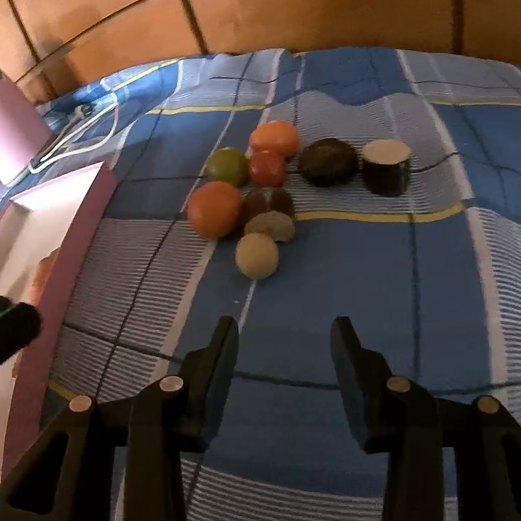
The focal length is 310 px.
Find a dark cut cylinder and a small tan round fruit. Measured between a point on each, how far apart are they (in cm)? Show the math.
Dark cut cylinder: at (386, 157), depth: about 18.8 cm
Small tan round fruit: at (258, 253), depth: about 16.8 cm
Offset in the image plane: about 10.1 cm
Depth offset = 18.8 - 16.8 = 2.0 cm
Total distance = sqrt(offset in the image plane^2 + depth offset^2) = sqrt(10.1^2 + 2.0^2) = 10.3 cm
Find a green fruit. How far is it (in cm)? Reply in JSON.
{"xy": [227, 164], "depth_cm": 22.3}
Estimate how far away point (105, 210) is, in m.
0.26
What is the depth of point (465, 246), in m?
0.15
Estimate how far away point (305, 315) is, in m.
0.16
